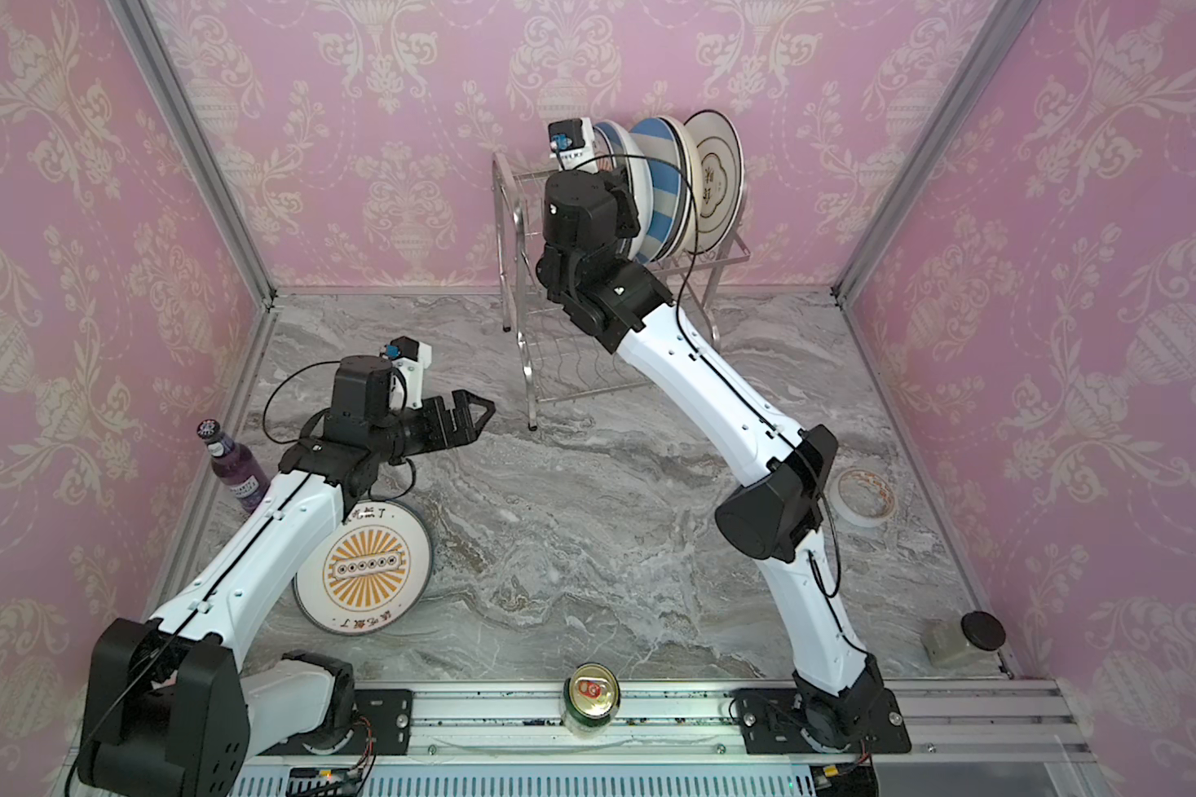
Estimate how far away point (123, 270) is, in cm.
84.7
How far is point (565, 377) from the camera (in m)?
1.102
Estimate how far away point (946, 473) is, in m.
0.981
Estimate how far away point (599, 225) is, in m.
0.564
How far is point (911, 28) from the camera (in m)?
0.870
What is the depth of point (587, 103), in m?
0.960
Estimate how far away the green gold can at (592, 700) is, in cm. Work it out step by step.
Actual size ≈ 6.7 cm
Edges: (562, 700), (622, 700)
Size in the image = 622 - 562 = 60 px
Focal length ≈ 610 px
Depth = focal length * actual size / size in the image = 610 * 6.7 / 60 = 68.1 cm
